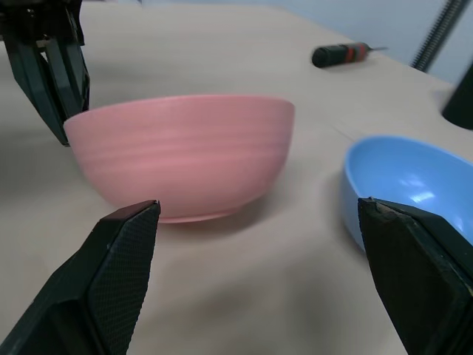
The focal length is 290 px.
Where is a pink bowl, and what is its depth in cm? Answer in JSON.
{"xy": [204, 154], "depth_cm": 14.0}
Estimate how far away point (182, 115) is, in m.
0.130
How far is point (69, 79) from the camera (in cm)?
15.5
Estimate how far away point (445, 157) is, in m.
0.245
